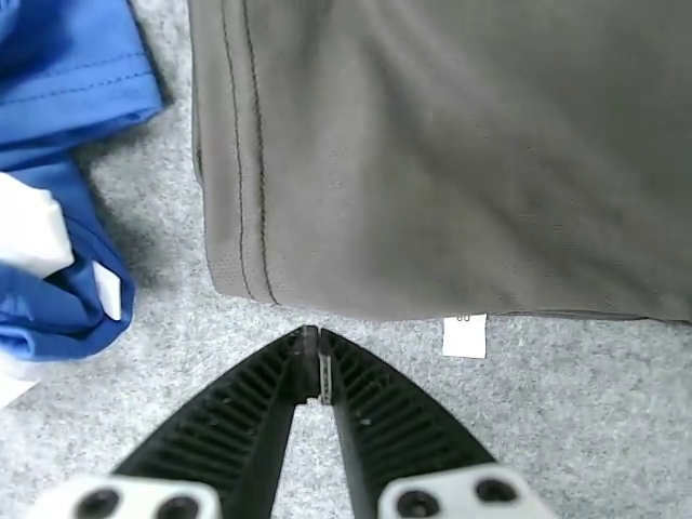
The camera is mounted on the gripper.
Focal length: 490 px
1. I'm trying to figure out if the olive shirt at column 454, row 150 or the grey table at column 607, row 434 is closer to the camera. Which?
olive shirt
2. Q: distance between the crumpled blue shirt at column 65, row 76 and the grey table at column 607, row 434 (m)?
0.23
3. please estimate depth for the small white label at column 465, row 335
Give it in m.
0.18
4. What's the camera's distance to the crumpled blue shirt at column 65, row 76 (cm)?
14
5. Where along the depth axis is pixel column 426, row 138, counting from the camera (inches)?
6
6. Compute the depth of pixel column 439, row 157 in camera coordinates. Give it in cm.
16
